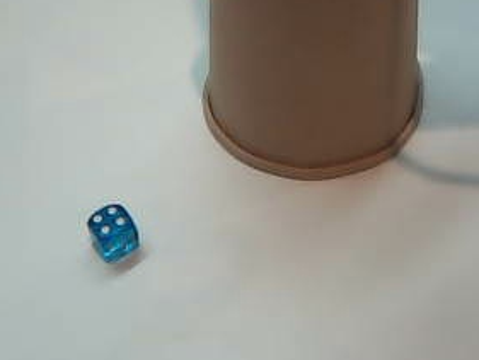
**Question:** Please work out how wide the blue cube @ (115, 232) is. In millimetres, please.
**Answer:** 13 millimetres.

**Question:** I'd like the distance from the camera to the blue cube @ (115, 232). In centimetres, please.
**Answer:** 21.9 centimetres.

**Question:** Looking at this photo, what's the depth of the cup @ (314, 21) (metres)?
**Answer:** 0.203 metres.

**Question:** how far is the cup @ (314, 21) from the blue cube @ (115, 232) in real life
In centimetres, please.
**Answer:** 8.1 centimetres.

